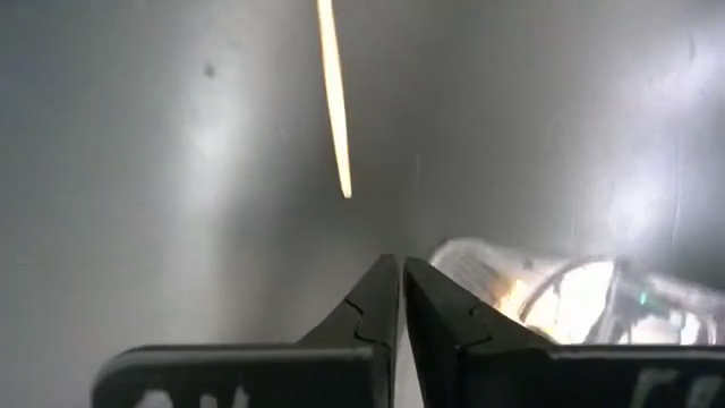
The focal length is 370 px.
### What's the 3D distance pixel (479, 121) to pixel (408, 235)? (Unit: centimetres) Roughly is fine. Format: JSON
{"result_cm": 8}

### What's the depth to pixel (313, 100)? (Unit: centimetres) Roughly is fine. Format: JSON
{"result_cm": 20}

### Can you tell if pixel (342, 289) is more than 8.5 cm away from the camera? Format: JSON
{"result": true}

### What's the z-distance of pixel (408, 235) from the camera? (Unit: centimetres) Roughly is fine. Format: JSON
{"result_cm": 21}

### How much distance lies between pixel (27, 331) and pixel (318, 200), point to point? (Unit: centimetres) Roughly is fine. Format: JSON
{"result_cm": 16}

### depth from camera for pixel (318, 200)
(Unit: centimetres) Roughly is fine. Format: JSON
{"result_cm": 20}

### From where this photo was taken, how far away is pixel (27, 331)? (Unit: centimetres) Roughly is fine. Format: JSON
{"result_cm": 18}

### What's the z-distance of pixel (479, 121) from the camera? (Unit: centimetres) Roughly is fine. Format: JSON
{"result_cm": 22}

